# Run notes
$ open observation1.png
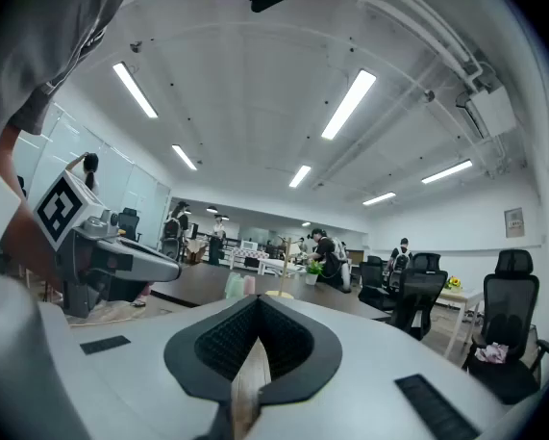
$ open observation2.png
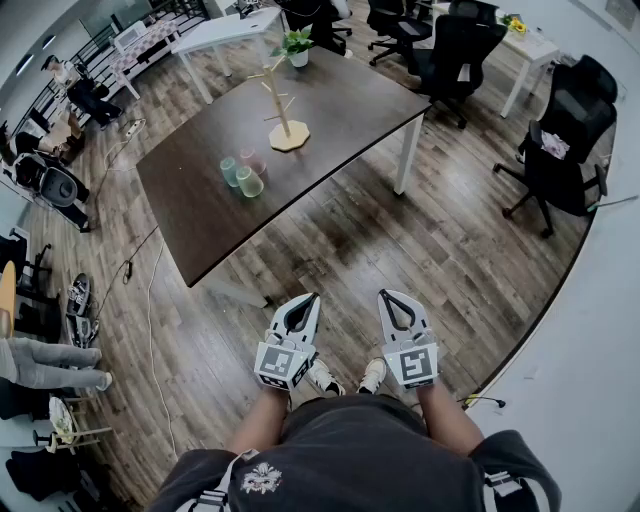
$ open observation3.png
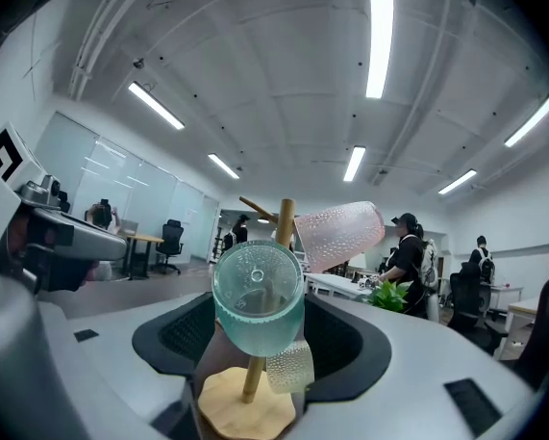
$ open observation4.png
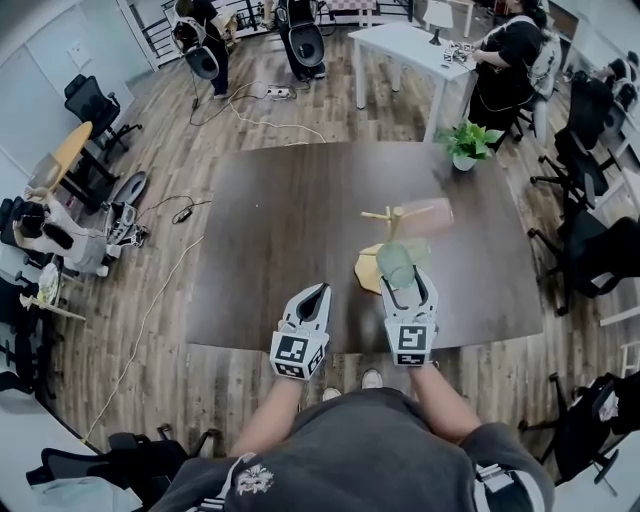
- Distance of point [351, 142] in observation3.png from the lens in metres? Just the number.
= 3.0
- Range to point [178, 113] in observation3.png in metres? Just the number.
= 2.5
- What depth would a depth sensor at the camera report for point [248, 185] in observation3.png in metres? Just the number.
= 5.1
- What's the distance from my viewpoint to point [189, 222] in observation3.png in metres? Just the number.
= 4.0
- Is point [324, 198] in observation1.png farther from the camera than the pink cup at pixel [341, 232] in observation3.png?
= Yes
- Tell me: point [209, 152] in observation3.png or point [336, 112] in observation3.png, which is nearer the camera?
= point [336, 112] in observation3.png
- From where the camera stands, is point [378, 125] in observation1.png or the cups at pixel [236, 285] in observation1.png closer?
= cups at pixel [236, 285] in observation1.png
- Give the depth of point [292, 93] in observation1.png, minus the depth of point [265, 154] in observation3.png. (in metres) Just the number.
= -1.9
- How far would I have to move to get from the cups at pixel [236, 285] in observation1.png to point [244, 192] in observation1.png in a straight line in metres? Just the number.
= 4.8
